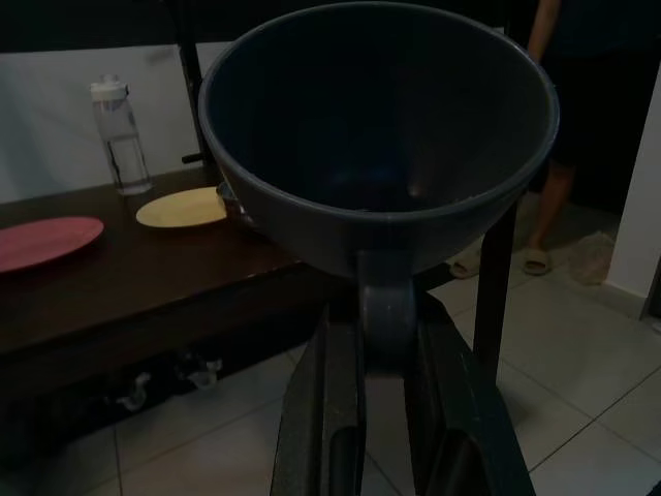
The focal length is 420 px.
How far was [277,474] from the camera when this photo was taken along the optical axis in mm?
66

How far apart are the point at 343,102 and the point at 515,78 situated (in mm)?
58

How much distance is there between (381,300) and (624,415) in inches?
52.51

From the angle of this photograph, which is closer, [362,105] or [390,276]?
[390,276]

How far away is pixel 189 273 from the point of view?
1.741 ft

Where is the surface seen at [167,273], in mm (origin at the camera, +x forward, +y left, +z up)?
(533, 214, -45)

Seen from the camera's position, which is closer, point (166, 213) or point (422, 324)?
point (422, 324)

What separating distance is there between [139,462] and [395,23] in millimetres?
1212

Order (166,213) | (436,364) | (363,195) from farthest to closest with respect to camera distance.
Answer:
(166,213), (363,195), (436,364)

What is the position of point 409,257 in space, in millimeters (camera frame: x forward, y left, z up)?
(92, -16, -4)

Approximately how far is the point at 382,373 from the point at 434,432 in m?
0.019

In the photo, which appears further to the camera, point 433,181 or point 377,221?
point 433,181

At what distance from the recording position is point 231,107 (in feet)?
0.385

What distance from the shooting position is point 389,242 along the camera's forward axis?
0.089m

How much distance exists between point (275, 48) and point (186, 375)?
1.275m

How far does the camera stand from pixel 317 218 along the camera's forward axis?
86mm

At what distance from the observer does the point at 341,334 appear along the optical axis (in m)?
0.085

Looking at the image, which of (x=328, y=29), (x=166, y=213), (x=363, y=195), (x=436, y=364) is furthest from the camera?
(x=166, y=213)

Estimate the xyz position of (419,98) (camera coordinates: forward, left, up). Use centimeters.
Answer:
(14.8, -3.0, 4.9)

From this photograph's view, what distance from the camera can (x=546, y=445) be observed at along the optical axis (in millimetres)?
1018

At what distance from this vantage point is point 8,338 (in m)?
0.421

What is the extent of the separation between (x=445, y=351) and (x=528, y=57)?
0.082 m

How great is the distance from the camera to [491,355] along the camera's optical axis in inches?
34.67
